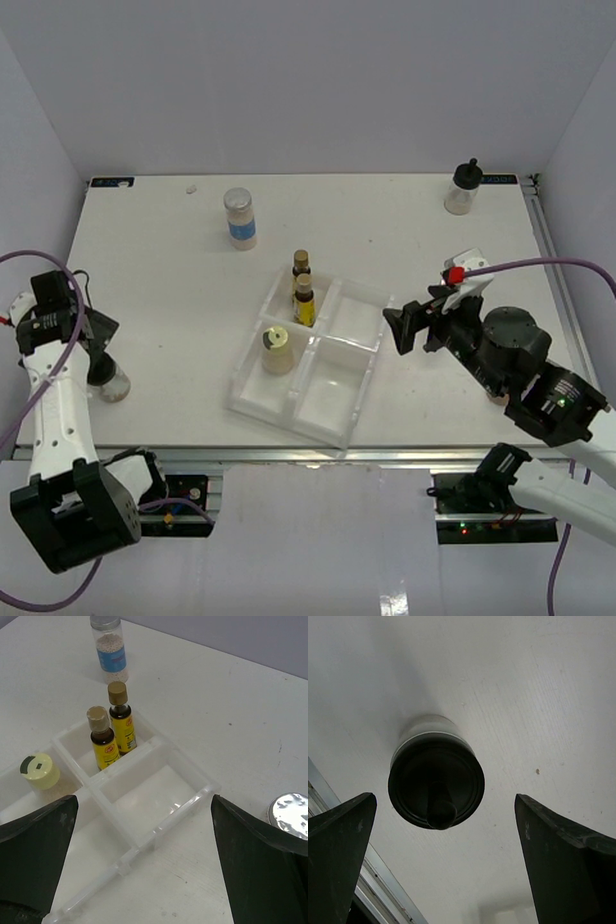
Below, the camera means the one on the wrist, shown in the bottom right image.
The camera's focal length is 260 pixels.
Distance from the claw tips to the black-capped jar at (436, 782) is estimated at 0.5 inches.
